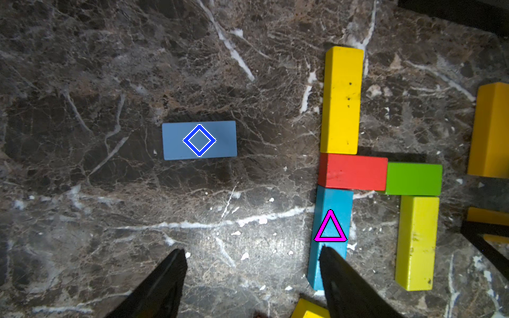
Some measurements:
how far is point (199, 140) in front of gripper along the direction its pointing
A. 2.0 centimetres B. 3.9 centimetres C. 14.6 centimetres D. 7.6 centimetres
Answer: D
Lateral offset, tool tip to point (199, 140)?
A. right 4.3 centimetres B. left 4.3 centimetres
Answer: B
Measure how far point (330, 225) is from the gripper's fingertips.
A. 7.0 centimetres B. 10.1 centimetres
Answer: B
